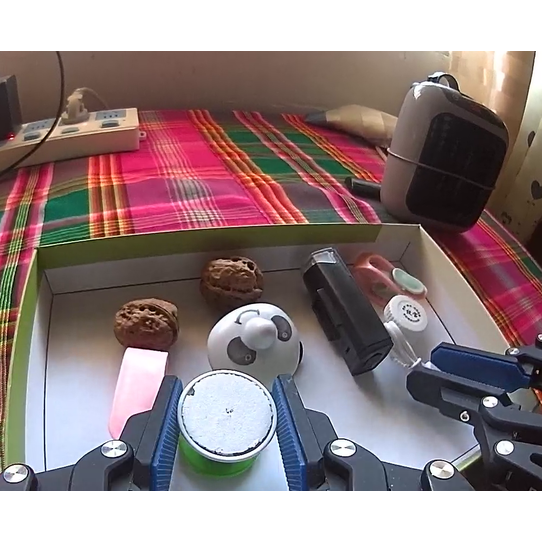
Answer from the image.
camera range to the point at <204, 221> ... 23.0 cm
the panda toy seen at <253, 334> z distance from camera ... 14.1 cm
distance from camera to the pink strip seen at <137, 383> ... 11.1 cm
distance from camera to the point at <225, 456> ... 9.2 cm
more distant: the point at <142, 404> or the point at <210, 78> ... the point at <210, 78>
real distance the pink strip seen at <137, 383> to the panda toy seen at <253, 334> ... 5.3 cm
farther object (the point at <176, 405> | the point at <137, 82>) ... the point at <137, 82>
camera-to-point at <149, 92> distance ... 40.9 cm
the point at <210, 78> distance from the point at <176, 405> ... 46.9 cm
